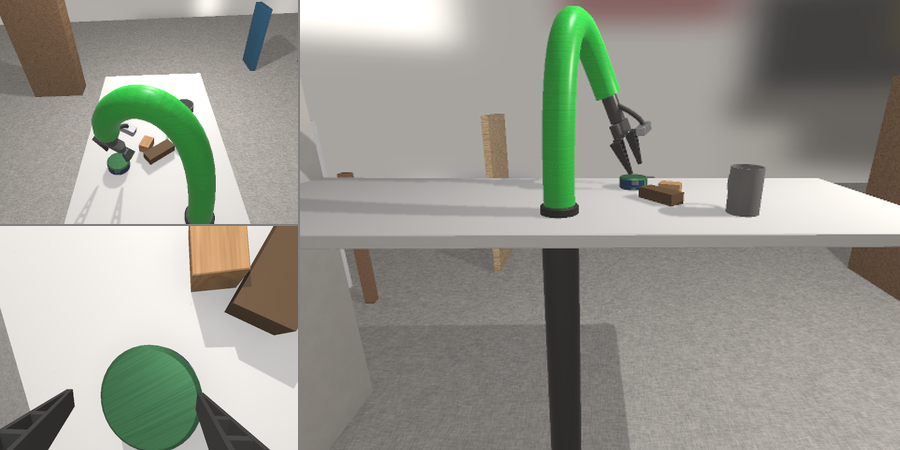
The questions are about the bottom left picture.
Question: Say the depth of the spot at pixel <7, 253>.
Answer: Approx. 221 millimetres.

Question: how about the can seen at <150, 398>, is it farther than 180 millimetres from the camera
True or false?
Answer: False.

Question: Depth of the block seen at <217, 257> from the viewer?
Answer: Approx. 124 millimetres.

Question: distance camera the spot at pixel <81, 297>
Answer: Approx. 190 millimetres.

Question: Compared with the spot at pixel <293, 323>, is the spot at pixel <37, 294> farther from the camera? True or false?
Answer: True.

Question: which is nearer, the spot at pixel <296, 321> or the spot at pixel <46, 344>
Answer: The spot at pixel <296, 321>.

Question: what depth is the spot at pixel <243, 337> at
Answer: Approx. 150 millimetres.

